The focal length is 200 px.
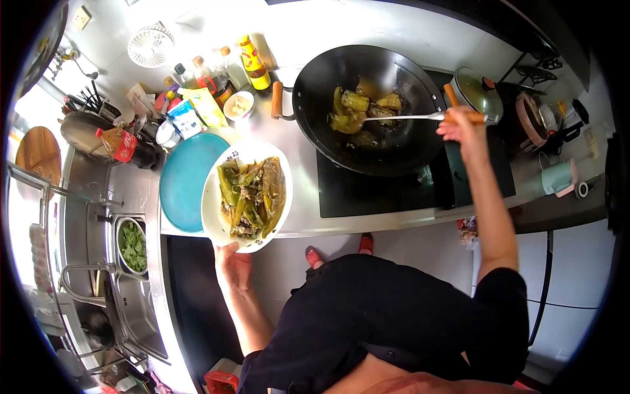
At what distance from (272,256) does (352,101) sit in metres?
1.094

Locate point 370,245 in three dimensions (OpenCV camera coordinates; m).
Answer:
(0.376, 0.395, 1.243)

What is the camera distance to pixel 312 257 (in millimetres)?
1254

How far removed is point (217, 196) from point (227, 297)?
0.202 meters

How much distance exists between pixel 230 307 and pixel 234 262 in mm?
93

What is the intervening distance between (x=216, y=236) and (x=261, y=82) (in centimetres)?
51.8

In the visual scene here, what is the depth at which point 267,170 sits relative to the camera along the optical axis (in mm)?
367

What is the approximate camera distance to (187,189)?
59.2 centimetres

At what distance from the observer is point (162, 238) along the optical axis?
58.0 centimetres

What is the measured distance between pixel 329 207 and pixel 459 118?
40.9 cm

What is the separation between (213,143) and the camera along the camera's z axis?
0.650m

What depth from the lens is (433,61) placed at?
579mm

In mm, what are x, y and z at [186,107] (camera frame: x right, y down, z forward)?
(-439, -268, 559)

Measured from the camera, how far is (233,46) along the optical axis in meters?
0.497

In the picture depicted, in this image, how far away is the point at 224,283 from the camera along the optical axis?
0.306 m

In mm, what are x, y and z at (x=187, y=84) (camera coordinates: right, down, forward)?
(-449, -359, 549)

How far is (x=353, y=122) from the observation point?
1.754 ft
